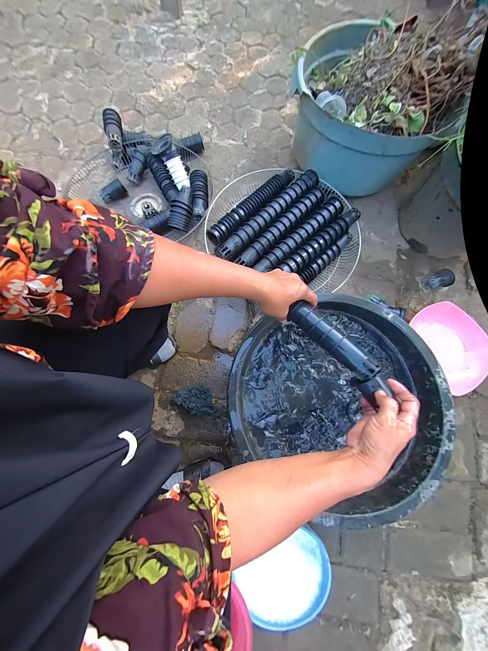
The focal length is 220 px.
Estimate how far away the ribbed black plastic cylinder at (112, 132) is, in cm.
68.7
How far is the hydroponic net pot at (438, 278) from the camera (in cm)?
64.4
